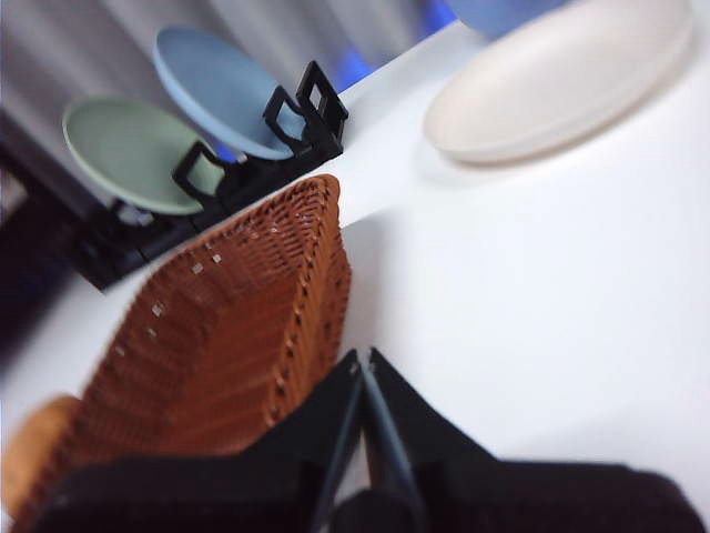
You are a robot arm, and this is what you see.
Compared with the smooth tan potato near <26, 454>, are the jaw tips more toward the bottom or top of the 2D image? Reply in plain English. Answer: The jaw tips are closer to the top edge than the smooth tan potato near <26, 454>.
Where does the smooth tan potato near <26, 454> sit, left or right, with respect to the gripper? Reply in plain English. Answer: The smooth tan potato near <26, 454> is positioned to the gripper's left.
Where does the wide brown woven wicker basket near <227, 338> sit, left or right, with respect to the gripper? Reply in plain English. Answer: The wide brown woven wicker basket near <227, 338> is positioned to the gripper's left.
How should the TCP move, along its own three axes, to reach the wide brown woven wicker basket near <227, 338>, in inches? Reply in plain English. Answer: The TCP reaches the wide brown woven wicker basket near <227, 338> after a tool-frame translation of 4.3 inches to the left, 5.0 inches down and 9.8 inches forward.
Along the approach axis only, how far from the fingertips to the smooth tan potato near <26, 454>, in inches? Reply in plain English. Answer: The fingertips would draw even with the smooth tan potato near <26, 454> after a forward move of 5.6 inches.
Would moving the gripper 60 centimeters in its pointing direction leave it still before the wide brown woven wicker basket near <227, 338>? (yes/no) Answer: no
